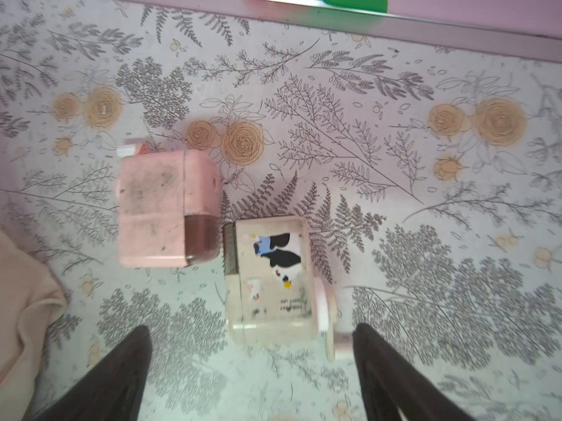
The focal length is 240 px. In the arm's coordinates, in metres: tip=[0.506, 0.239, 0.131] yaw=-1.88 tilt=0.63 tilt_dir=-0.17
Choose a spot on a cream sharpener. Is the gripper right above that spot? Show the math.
Cream sharpener: at (267, 281)
Where the gripper would land: (261, 303)
Offset right in the picture: about 0.005 m
Offset up in the picture: about 0.014 m
Picture right, in the arm's axes = (cos(yaw), sin(yaw)) = (cos(-1.88), sin(-1.88)) = (-0.304, -0.953)
Picture up, in the arm's axes = (-sin(yaw), cos(yaw)) = (0.953, -0.304)
Move = offset right * picture right + offset up * picture up = 0.005 * (-0.304, -0.953) + 0.014 * (0.953, -0.304) = (0.012, -0.009) m
Goal = tip + move = (0.506, 0.239) + (0.012, -0.009) = (0.518, 0.230) m
Distance to move = sqrt(0.012^2 + (-0.009)^2) = 0.015 m
Lined up (within 0.02 m)? 0.015 < 0.02, so yes
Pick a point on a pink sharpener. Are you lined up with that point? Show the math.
Pink sharpener: at (165, 211)
Where the gripper would land: (261, 303)
Offset right in the picture: about -0.065 m
Offset up in the picture: about 0.058 m
Picture right, in the arm's axes = (cos(yaw), sin(yaw)) = (cos(-1.88), sin(-1.88)) = (-0.304, -0.953)
Picture up, in the arm's axes = (-sin(yaw), cos(yaw)) = (0.953, -0.304)
Move = offset right * picture right + offset up * picture up = -0.065 * (-0.304, -0.953) + 0.058 * (0.953, -0.304) = (0.075, 0.044) m
Goal = tip + move = (0.506, 0.239) + (0.075, 0.044) = (0.581, 0.283) m
Distance to move = sqrt(0.075^2 + 0.044^2) = 0.087 m
Lined up (within 0.02 m)? 0.087 >= 0.02, so no
